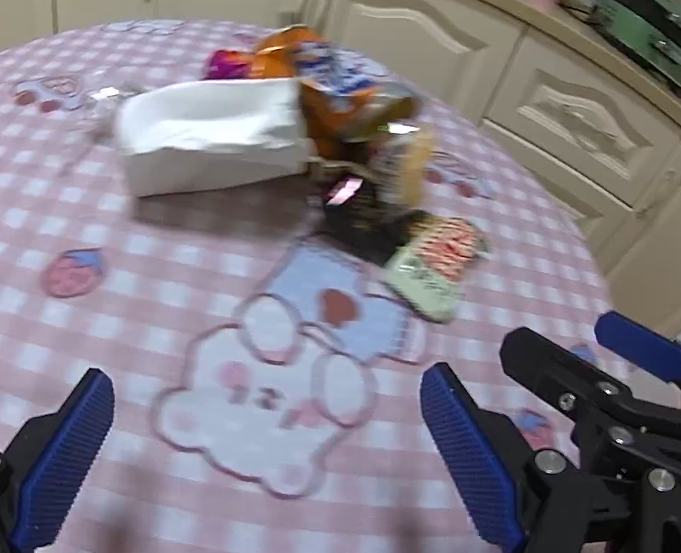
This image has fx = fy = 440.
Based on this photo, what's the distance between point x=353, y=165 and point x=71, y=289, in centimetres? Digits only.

15.6

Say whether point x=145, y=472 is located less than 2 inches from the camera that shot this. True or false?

False.

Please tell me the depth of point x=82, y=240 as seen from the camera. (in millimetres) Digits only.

183

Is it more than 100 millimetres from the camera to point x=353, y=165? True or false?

True.

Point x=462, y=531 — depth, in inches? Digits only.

6.0

